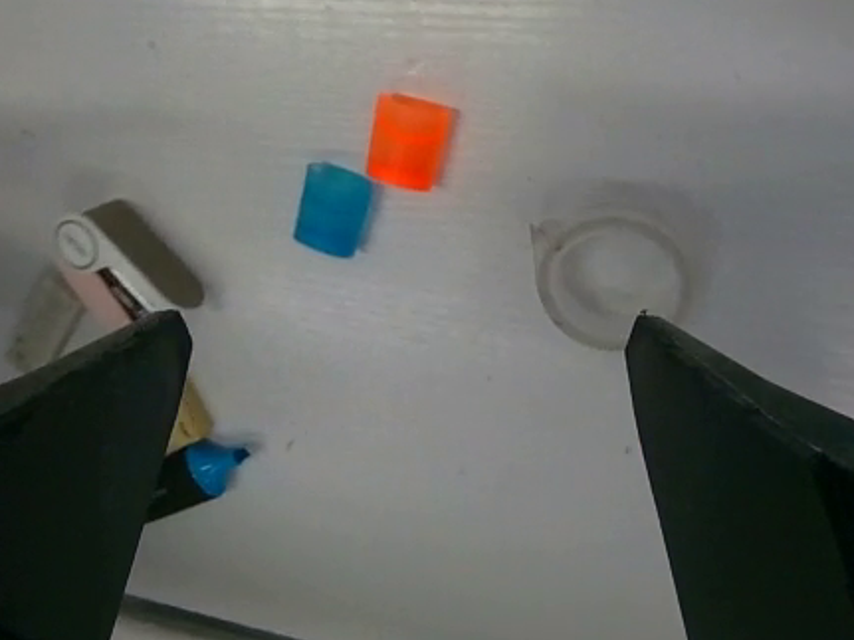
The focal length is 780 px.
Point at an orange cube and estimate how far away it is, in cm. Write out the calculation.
Location: (413, 141)
Edge pixels: (398, 186), (420, 98)
Apparent size = sqrt((420 - 398)**2 + (186 - 98)**2) = 91 px
Physical size ~ 3.3 cm
Depth = focal length * physical size / apparent size = 780 * 3.3 / 91 = 28.3 cm
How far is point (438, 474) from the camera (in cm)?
32.7
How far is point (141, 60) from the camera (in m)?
0.31
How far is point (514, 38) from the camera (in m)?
0.27
